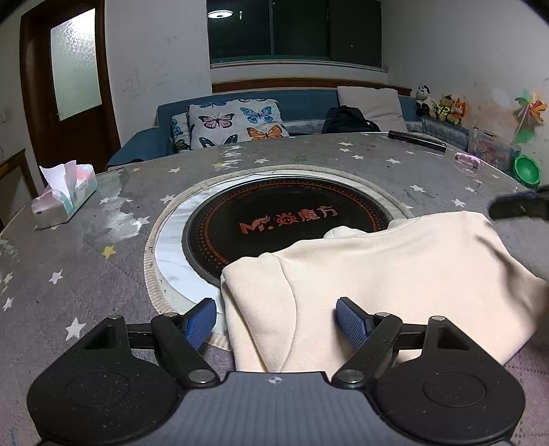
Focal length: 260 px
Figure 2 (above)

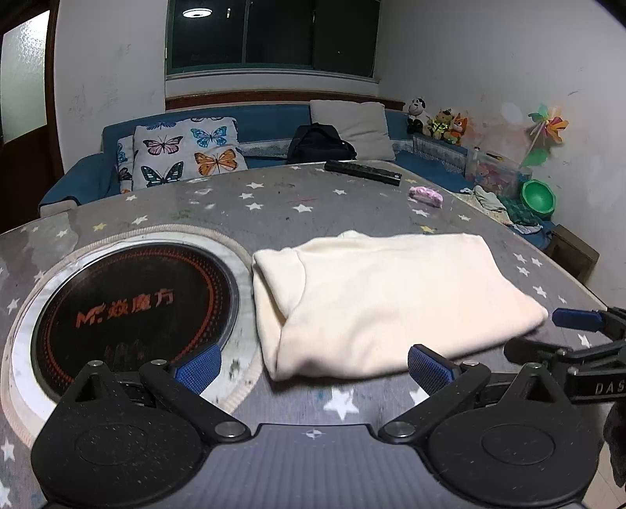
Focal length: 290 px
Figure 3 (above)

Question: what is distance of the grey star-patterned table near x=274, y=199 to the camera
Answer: The grey star-patterned table near x=274, y=199 sits about 0.43 m away.

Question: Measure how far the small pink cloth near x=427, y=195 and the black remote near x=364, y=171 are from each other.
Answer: Estimated: 0.14 m.

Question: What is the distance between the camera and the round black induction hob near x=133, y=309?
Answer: That's 0.24 m.

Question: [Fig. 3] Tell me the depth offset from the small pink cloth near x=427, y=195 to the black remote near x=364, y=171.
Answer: by 0.07 m

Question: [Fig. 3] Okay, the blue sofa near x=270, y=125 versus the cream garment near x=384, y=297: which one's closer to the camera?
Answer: That would be the cream garment.

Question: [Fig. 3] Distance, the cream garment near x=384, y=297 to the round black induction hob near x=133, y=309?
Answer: Approximately 0.23 m.

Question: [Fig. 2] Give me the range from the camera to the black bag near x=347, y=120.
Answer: The depth is 1.62 m.

